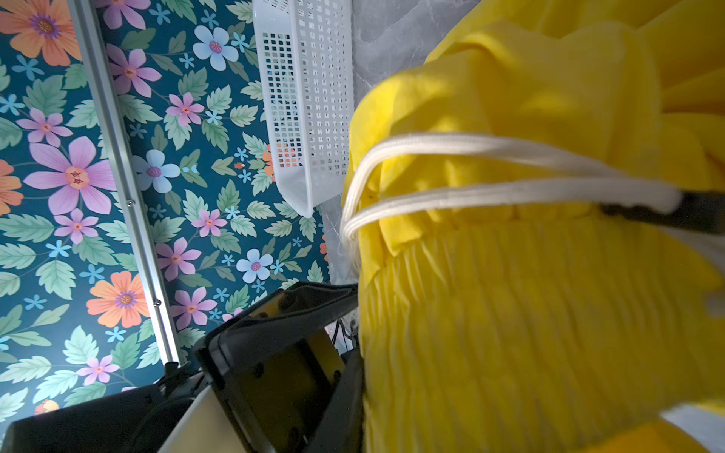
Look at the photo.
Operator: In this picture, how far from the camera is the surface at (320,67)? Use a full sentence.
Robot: Relative to the camera, the surface at (320,67) sits at a depth of 0.352 m.
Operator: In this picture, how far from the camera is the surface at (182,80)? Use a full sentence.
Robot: Relative to the camera, the surface at (182,80) sits at a depth of 0.562 m.
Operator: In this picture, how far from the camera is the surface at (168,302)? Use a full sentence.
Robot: Relative to the camera, the surface at (168,302) sits at a depth of 0.589 m.
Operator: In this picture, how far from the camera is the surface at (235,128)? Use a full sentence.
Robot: Relative to the camera, the surface at (235,128) sits at a depth of 0.627 m.
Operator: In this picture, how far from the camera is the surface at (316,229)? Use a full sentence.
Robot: Relative to the camera, the surface at (316,229) sits at a depth of 0.766 m.
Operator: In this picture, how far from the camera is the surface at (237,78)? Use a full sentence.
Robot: Relative to the camera, the surface at (237,78) sits at a depth of 0.615 m.
